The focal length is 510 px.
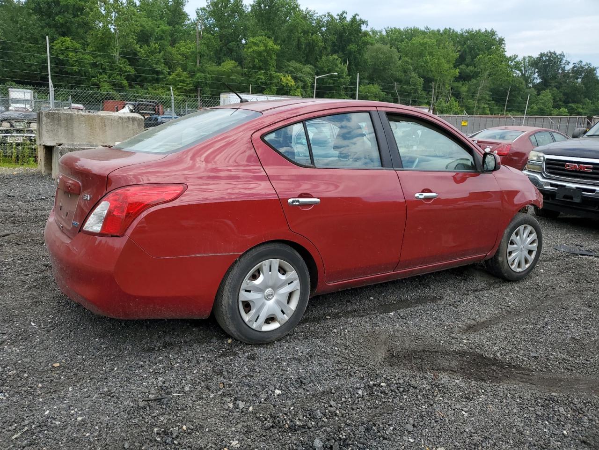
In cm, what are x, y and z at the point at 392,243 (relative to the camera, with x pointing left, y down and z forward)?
(-70, 14, 385)

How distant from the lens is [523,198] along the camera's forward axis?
4793mm

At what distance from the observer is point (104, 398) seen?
2693 millimetres

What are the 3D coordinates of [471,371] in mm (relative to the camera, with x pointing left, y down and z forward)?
(-1058, 900, 3143)

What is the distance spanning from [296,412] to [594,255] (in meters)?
4.95

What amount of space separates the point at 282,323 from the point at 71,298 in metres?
1.31

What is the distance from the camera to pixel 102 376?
2.89 metres

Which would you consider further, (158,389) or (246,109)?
(246,109)

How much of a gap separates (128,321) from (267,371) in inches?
45.3

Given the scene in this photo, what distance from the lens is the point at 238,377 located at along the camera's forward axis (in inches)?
116

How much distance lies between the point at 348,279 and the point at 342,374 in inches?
34.3

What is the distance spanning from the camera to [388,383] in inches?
116

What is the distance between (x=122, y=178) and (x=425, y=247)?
2.38 meters

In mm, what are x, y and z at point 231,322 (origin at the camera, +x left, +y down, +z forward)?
(423, 603, 3170)

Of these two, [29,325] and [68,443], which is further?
[29,325]

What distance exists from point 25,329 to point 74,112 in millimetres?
7533

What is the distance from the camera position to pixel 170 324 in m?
3.57

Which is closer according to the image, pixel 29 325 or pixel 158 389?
pixel 158 389

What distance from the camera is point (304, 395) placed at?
2.81 m

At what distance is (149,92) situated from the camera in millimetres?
37156

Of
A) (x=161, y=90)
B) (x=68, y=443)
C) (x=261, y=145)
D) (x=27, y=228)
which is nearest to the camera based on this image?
(x=68, y=443)

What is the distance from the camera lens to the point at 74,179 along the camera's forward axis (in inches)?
124

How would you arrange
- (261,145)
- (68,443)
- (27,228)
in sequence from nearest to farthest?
1. (68,443)
2. (261,145)
3. (27,228)
